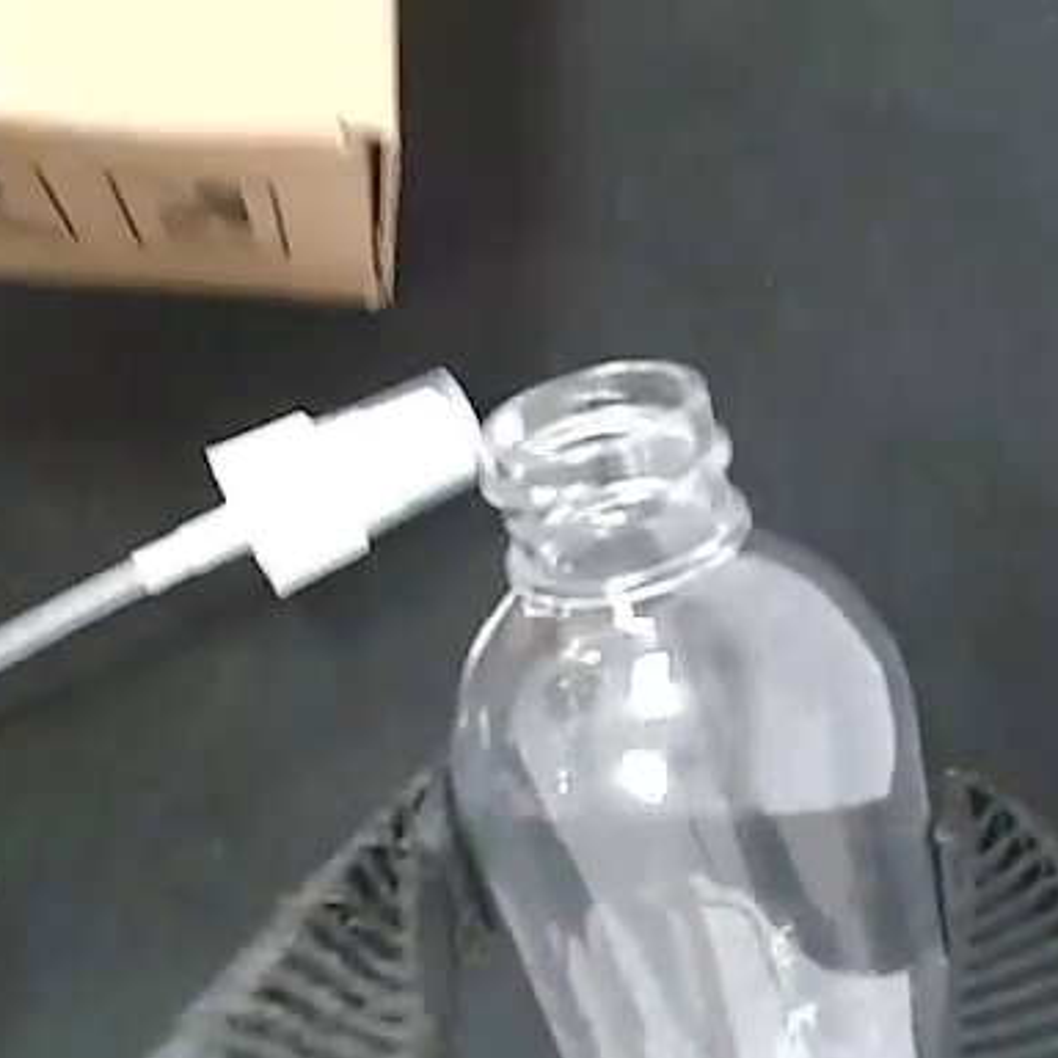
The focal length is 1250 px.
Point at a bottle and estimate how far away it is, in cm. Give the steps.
Position in the image: (692, 797)
Edge pixels: (481, 868), (931, 825)
Span in the image = sqrt((931 - 481)^2 + (868 - 825)^2) = 452 px
Real span: about 4.3 cm
Depth = focal length * real span / span in the image = 1250 * 4.3 / 452 = 11.9 cm
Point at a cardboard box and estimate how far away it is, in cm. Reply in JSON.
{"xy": [202, 144], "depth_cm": 17.1}
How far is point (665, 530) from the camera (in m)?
0.112
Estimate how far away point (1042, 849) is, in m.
0.113
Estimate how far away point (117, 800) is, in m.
0.202
